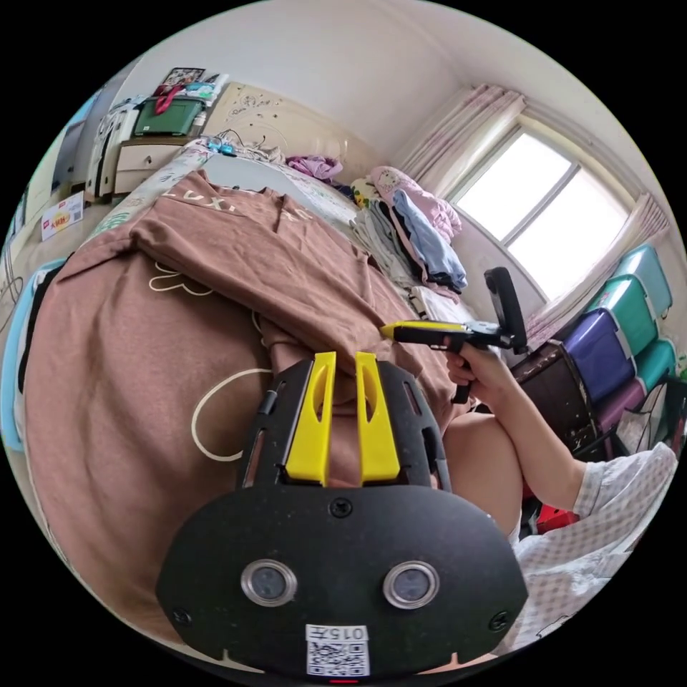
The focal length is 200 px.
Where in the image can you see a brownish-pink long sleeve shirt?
(143, 343)

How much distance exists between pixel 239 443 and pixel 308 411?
0.243 ft

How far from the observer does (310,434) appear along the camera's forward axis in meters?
0.072

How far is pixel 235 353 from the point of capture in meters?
0.152

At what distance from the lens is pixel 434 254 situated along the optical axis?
581mm

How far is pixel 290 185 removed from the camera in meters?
0.704

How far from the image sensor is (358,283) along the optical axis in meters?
0.358

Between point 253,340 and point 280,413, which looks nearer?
point 280,413

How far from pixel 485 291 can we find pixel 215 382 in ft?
5.958

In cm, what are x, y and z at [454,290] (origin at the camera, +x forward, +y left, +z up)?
(68.4, -41.0, 22.7)

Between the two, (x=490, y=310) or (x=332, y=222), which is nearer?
(x=332, y=222)

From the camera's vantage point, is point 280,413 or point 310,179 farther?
point 310,179

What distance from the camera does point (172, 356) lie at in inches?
4.59

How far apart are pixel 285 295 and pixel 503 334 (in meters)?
0.273

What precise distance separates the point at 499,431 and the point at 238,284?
0.391 metres

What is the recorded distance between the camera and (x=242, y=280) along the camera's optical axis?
19.4 cm

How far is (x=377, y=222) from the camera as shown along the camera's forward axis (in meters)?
0.644

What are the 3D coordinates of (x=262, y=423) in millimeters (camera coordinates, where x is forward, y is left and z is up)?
(75, 35, -30)
